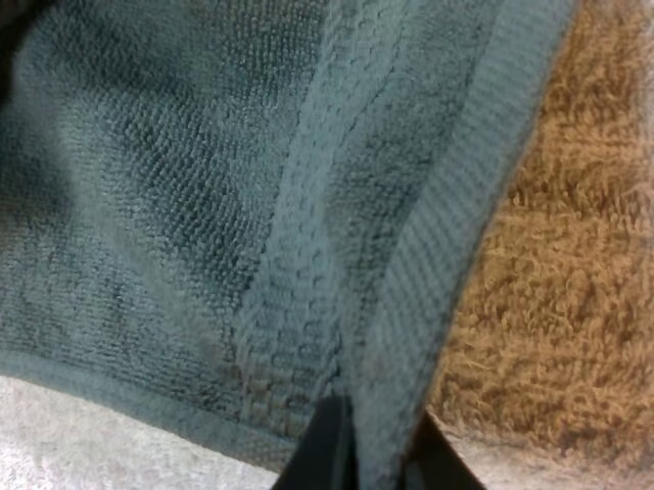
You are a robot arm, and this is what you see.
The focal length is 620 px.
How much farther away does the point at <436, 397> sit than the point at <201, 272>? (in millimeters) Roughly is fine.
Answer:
39 millimeters farther.
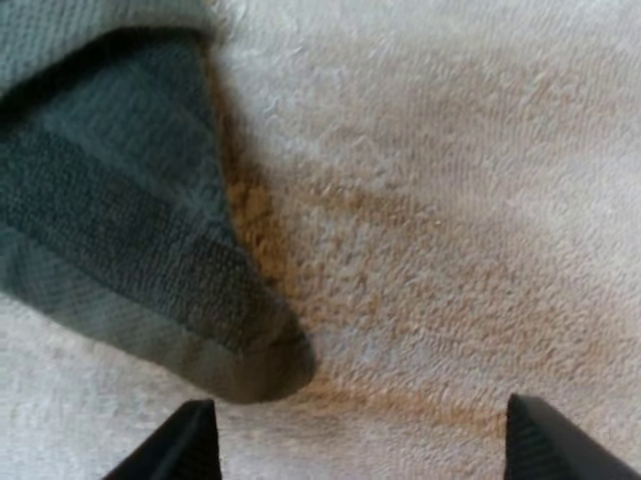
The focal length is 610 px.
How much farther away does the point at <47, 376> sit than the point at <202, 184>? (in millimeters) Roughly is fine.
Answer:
42 millimeters farther.
